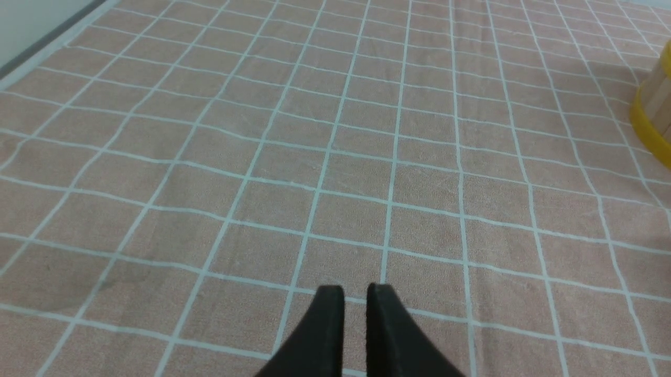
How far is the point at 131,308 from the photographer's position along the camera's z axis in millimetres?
238

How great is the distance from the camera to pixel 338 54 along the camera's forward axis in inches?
17.11

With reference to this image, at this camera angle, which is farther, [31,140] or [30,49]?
[30,49]

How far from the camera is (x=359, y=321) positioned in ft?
0.819

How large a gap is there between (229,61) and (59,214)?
196 mm

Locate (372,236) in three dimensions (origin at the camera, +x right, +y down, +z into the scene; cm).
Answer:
(2.1, 2.6, 29.0)

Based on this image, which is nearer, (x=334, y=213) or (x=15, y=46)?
(x=334, y=213)

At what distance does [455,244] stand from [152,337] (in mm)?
179

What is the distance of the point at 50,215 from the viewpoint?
270mm

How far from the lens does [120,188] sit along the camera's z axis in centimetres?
29.1

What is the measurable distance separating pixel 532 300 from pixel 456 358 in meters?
0.064

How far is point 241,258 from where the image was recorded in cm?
26.7

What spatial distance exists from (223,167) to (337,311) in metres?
0.233

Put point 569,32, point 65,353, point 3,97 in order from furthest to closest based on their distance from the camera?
point 569,32 > point 3,97 > point 65,353

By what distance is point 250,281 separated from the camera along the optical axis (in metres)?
0.258

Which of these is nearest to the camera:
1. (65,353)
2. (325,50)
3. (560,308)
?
(65,353)

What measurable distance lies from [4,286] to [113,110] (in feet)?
0.490

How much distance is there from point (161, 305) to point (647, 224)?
316 millimetres

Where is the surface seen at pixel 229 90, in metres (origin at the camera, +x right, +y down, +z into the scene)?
(-0.086, -0.083, 0.375)

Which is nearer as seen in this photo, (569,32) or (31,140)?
(31,140)

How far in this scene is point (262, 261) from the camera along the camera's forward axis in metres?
0.268

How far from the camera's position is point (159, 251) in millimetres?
263

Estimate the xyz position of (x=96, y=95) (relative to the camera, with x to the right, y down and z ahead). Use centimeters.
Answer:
(-17.8, -7.3, 35.0)
